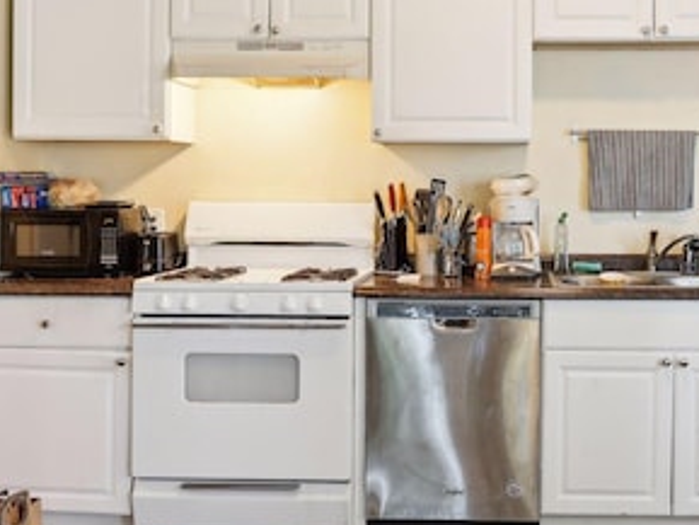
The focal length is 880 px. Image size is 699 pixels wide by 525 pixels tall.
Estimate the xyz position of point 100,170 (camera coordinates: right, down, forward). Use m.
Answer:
(-1.00, -0.39, 3.82)

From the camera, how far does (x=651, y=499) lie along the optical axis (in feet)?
9.64

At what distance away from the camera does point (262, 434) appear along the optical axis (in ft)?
10.2

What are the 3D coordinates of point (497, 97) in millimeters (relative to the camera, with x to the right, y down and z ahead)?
(544, -608, 3193)

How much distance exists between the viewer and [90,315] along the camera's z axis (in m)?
3.23

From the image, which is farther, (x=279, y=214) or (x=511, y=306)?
(x=279, y=214)

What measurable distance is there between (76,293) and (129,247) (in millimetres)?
324

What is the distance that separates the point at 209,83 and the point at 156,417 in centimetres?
136

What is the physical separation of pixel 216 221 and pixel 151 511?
43.3 inches

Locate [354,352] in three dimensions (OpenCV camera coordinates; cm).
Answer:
(3, 30, 305)

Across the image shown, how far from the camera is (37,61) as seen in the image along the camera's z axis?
3507 mm

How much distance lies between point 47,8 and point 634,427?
264 cm

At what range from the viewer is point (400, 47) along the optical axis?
3237 mm

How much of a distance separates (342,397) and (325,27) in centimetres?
135

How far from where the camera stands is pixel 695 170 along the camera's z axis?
3379mm

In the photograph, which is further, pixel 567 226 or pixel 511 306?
pixel 567 226

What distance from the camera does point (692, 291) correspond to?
2822 millimetres

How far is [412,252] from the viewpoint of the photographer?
3.49 metres

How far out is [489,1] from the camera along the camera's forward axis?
10.3 feet

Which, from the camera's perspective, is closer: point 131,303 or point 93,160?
point 131,303

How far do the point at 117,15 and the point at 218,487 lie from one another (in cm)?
176
